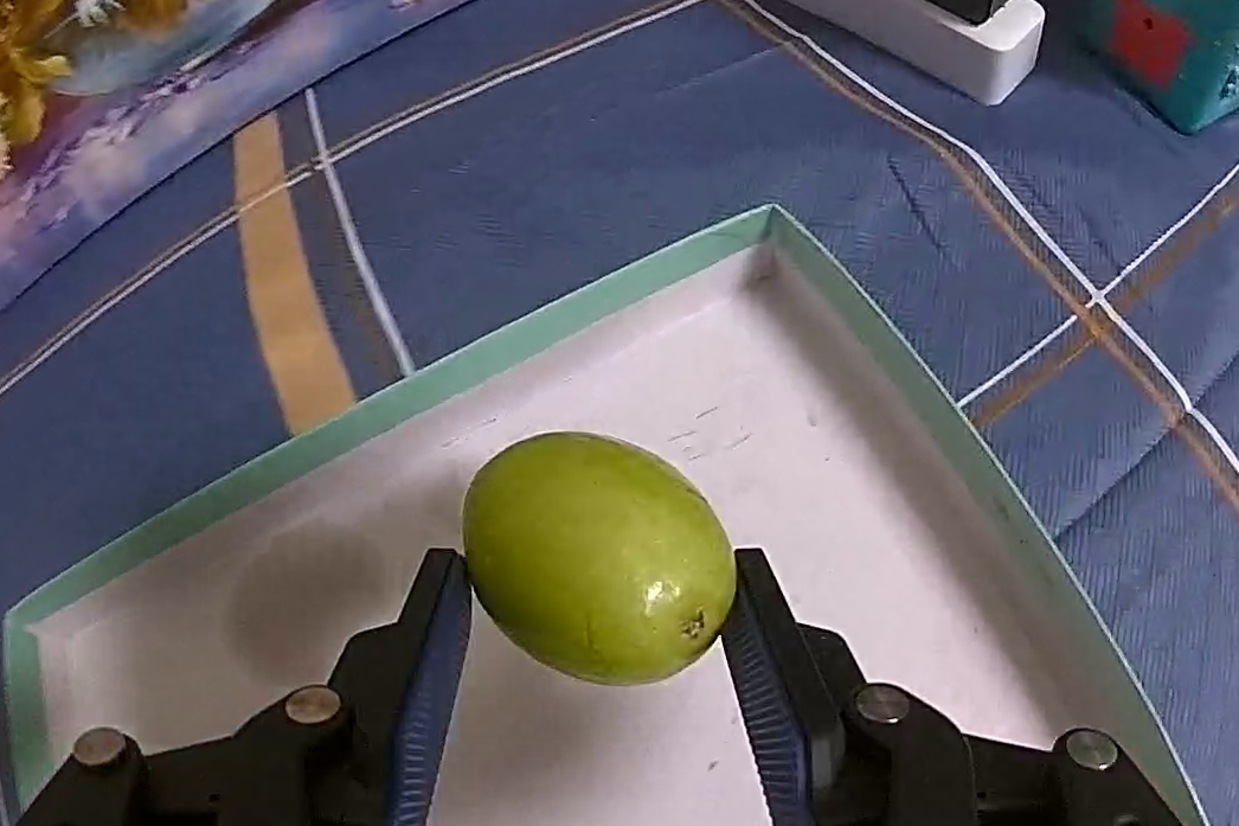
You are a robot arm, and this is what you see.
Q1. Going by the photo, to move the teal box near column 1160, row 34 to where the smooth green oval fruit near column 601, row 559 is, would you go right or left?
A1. Left

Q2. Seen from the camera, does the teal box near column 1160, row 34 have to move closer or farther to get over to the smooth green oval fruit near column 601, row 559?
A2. Closer

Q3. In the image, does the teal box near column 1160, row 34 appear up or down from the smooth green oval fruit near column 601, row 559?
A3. Up

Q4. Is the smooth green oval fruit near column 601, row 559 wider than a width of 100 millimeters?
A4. No

